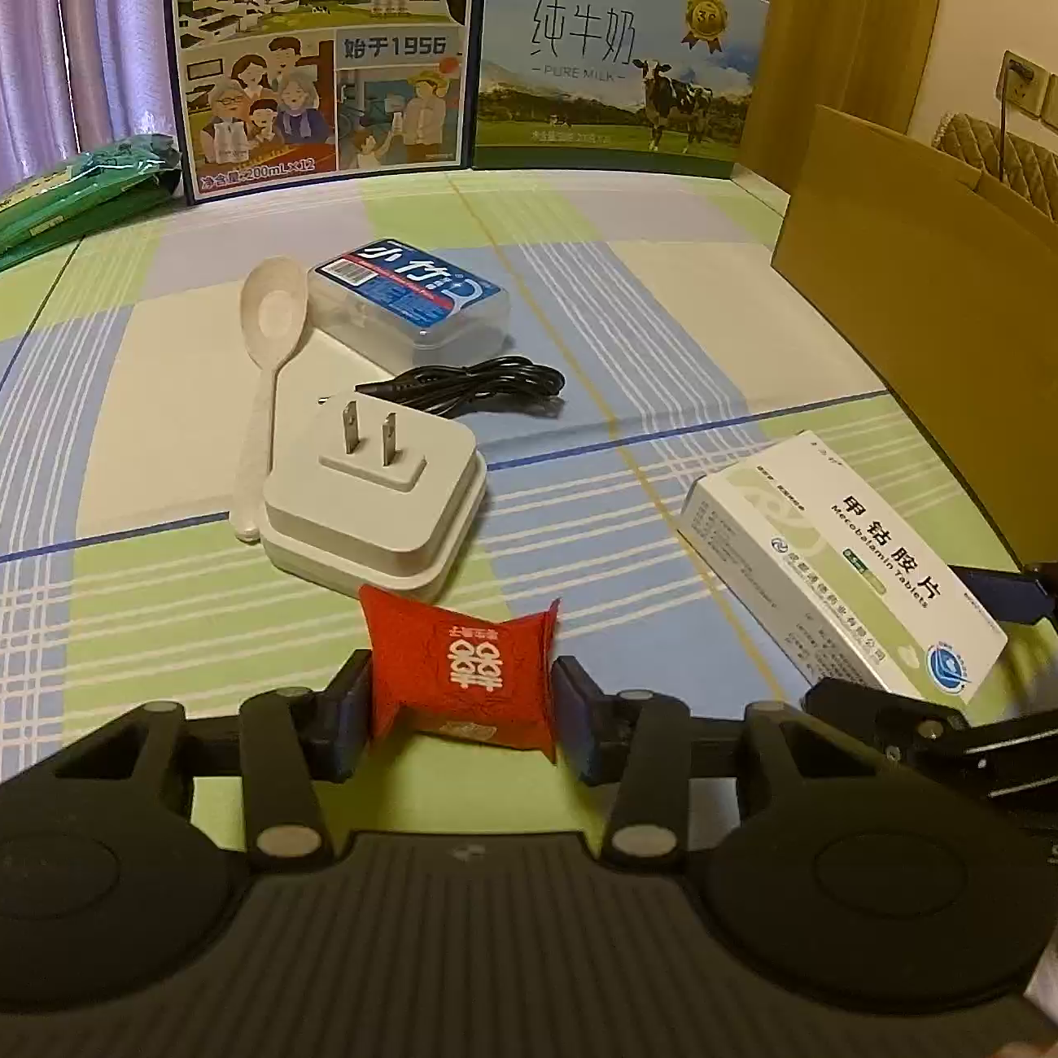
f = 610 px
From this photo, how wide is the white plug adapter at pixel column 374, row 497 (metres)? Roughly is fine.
0.06
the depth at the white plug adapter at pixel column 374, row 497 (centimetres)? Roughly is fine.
18
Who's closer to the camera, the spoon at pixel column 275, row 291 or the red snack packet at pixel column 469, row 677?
red snack packet
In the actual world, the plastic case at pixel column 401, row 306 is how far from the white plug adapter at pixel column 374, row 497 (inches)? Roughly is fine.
4
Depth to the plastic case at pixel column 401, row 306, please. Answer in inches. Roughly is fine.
9
